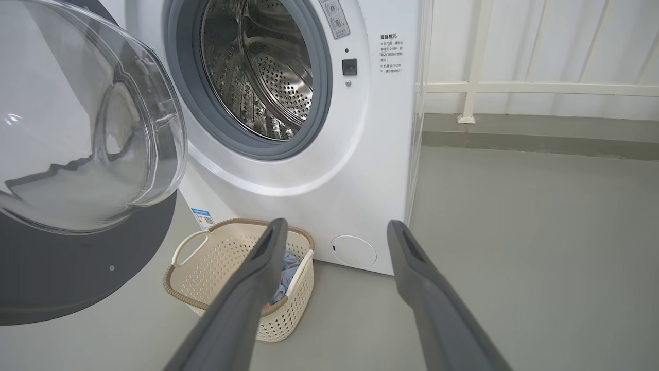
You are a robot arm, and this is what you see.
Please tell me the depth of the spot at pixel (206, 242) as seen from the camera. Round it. 0.59 metres
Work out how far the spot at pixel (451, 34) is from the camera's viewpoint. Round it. 0.98 metres
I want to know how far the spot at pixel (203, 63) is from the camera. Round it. 0.51 metres
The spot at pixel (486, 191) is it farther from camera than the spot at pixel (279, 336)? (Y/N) Y
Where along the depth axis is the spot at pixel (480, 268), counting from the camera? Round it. 0.58 metres
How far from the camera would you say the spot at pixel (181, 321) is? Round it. 0.56 metres
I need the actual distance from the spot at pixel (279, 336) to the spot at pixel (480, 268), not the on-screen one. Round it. 0.46 metres
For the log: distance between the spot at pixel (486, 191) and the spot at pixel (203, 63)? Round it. 0.86 metres
